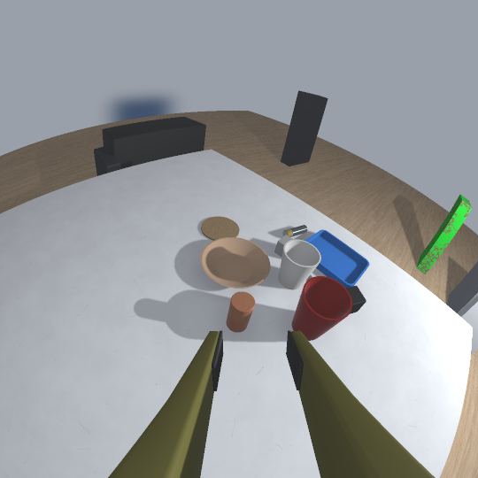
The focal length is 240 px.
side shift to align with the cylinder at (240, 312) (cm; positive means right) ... -1.4
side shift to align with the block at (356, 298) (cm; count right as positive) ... 20.8
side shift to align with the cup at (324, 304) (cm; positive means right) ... 13.4
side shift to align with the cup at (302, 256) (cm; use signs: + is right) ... 10.9
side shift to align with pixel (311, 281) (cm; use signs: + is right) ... 9.9
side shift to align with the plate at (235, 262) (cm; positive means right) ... -2.9
